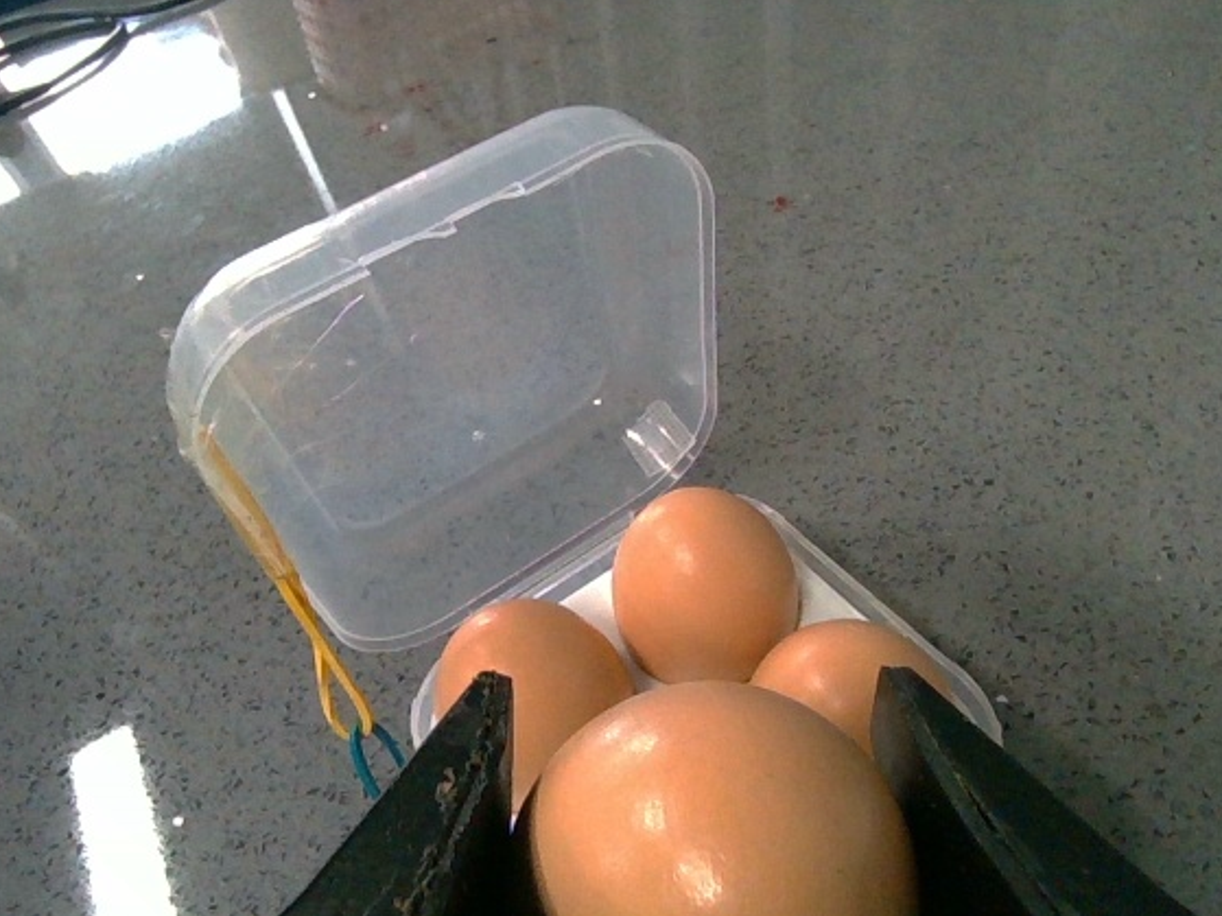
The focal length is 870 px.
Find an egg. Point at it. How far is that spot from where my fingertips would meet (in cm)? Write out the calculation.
Where the fingertips would meet: at (671, 700), depth ≈ 10.0 cm
Egg: at (715, 844), depth ≈ 7.6 cm
Forward = object depth - fingertip depth = 7.6 - 10.0 = -2.4 cm
Right of the fingertips ≈ 0.2 cm
Down from the fingertips ≈ 0.7 cm
Total distance = sqrt(forward^2 + right^2 + down^2) = sqrt((-2.4)^2 + 0.2^2 + 0.7^2) = 2.5 cm
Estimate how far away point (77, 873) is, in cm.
21.8
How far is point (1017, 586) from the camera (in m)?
0.221
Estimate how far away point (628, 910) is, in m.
0.075
